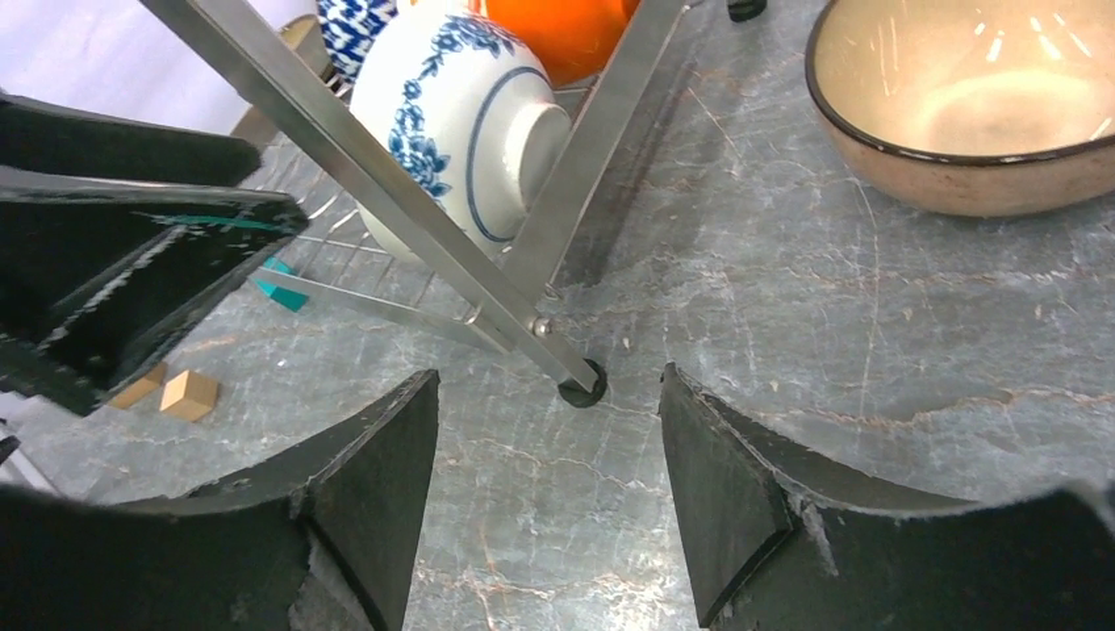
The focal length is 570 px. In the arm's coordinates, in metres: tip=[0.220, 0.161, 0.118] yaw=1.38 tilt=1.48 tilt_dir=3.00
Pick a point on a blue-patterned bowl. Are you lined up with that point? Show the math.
Blue-patterned bowl: pixel (362, 26)
Spot straight below the gripper: (678, 490)
Error right in the image ≈ -0.131 m
Error up in the image ≈ 0.272 m
Image right, in the arm's axes = (cos(yaw), sin(yaw)) = (cos(1.38), sin(1.38)) = (0.190, 0.982)
Image up, in the arm's axes = (-sin(yaw), cos(yaw)) = (-0.982, 0.190)
Move = error right × image right + error up × image up = -0.131 × (0.190, 0.982) + 0.272 × (-0.982, 0.190) = (-0.292, -0.077) m
New position = tip + move = (0.220, 0.161) + (-0.292, -0.077) = (-0.072, 0.084) m
Length of the move = √((-0.292)² + (-0.077)²) = 0.302 m
Lined up (within 0.02 m)? 0.302 ≥ 0.02, so no
